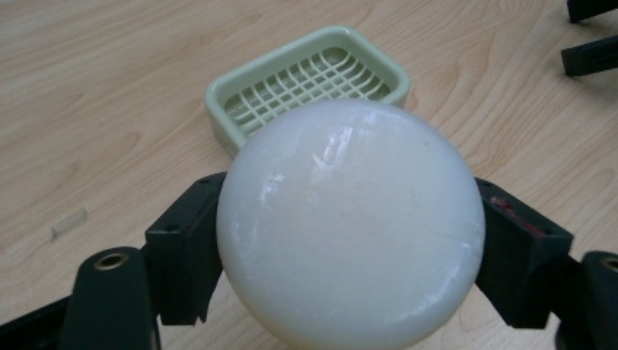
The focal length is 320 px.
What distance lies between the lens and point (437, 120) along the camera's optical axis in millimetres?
230

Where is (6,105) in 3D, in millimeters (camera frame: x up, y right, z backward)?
(52, -224, -233)

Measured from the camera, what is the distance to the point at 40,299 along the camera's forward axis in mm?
167

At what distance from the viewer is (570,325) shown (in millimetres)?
64

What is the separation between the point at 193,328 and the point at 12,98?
22.6 cm

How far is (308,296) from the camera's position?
0.065 m

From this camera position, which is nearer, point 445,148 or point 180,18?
point 445,148

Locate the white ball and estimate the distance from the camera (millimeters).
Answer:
(350, 225), 69 millimeters

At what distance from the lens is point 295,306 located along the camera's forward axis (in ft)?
0.213

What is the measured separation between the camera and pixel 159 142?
21.9 centimetres

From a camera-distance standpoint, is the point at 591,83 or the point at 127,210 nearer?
the point at 127,210

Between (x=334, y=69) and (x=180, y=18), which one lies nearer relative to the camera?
(x=334, y=69)

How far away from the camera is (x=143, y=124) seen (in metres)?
0.226

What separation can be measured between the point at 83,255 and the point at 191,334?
7.9cm

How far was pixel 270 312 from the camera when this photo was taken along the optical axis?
0.217ft

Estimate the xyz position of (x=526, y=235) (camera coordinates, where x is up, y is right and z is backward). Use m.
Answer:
(-0.013, 0.047, -0.068)

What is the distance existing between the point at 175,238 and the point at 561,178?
0.791 feet

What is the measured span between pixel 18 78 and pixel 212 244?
280mm
